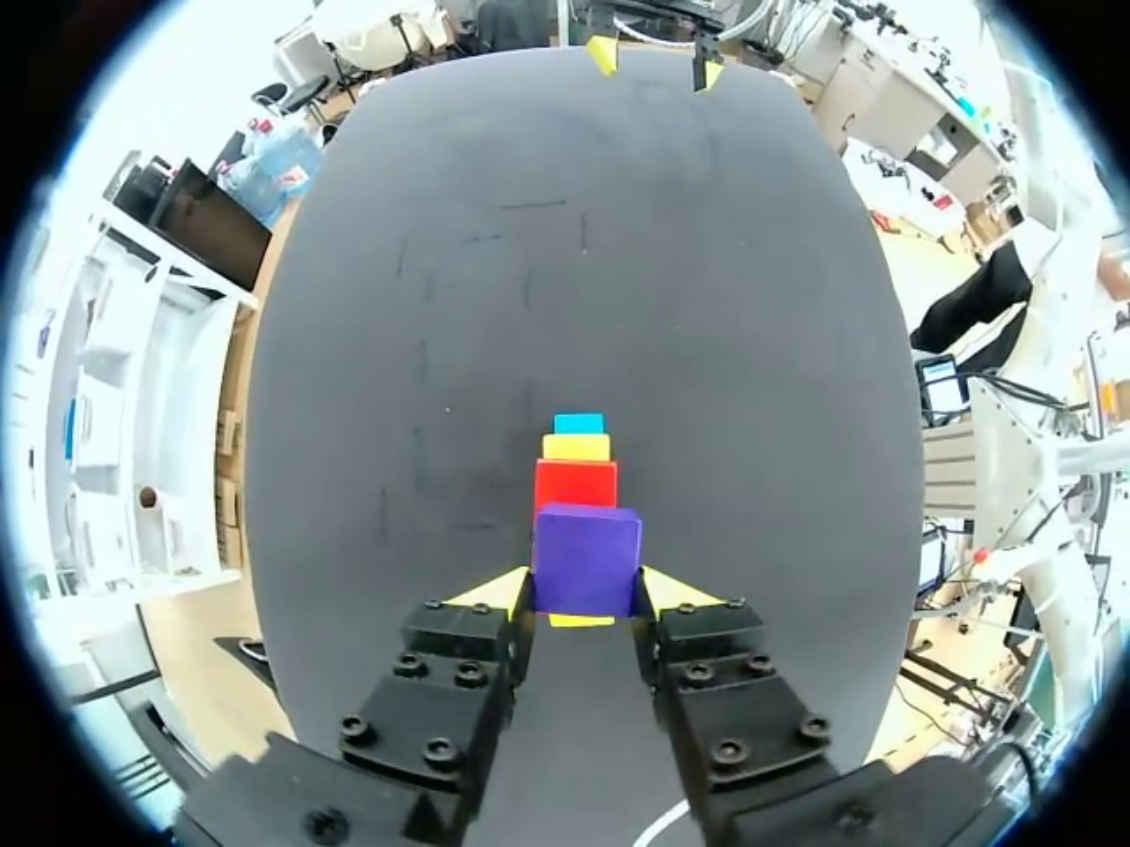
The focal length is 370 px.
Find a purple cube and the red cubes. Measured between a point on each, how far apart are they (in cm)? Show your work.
Purple cube: pixel (585, 554), depth ~ 10.8 cm
Red cubes: pixel (578, 480), depth ~ 13.8 cm
Offset in the image plane ~ 1.9 cm
Depth offset = 13.8 - 10.8 = 3.0 cm
Total distance = sqrt(offset in the image plane**2 + depth offset**2) = sqrt(1.9**2 + 3.0**2) = 3.6 cm
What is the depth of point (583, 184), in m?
0.286
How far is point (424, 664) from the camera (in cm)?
6.5
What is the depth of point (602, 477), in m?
0.138
